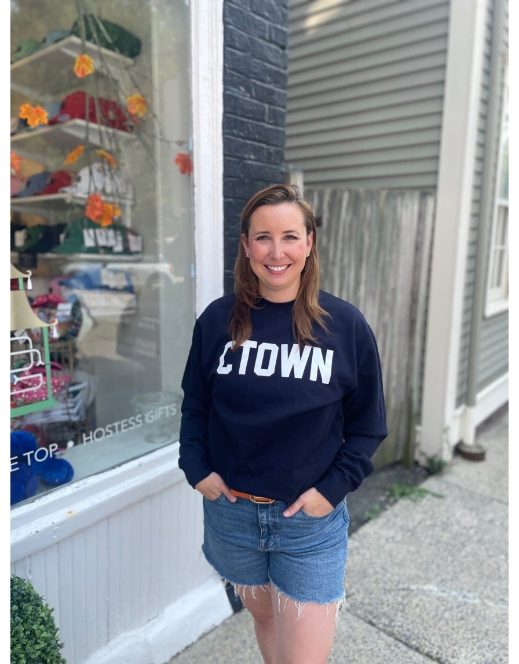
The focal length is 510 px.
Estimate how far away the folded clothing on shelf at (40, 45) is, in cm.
300.6
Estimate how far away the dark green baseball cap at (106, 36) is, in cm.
275.4
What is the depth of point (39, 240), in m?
3.176
